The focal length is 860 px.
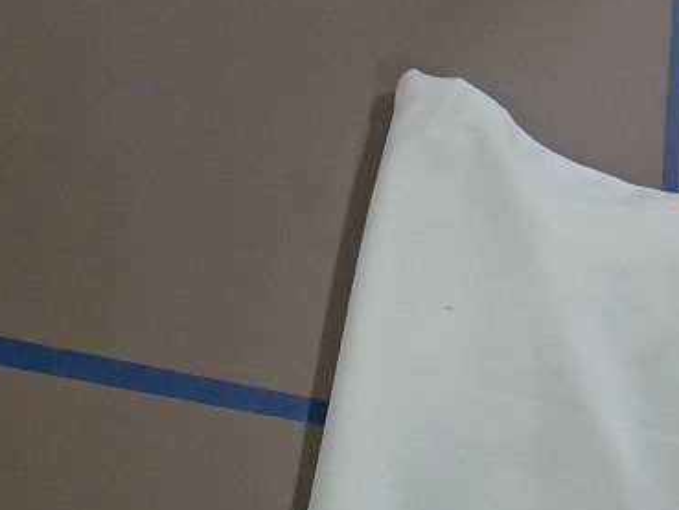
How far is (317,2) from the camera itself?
1.245ft

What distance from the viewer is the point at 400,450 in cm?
33.7

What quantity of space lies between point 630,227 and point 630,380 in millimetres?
73

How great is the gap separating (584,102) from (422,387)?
0.546ft

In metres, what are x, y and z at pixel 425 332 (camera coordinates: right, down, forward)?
(0.036, 0.032, 0.356)

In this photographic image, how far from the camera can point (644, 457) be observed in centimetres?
37.3

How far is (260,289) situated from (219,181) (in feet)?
0.152

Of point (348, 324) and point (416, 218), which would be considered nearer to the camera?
point (348, 324)

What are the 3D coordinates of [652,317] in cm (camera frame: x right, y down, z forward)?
(14.6, 2.9, 39.4)

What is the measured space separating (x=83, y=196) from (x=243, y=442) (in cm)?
11.0

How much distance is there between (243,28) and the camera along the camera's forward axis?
365 millimetres

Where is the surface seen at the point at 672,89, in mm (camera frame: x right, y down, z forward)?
(168, -84, 434)

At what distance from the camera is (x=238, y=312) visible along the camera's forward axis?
334 millimetres

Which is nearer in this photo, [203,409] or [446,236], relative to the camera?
[203,409]

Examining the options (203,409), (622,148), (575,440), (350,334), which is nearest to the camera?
(203,409)

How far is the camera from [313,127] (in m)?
0.364

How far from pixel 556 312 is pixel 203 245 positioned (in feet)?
0.521

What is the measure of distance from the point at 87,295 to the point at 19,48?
9.8cm

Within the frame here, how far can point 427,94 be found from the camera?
373 millimetres

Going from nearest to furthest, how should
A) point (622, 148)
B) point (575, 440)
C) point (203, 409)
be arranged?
1. point (203, 409)
2. point (575, 440)
3. point (622, 148)

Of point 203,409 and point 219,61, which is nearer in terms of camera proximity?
point 203,409

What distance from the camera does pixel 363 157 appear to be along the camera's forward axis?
369mm

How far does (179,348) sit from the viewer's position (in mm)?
323
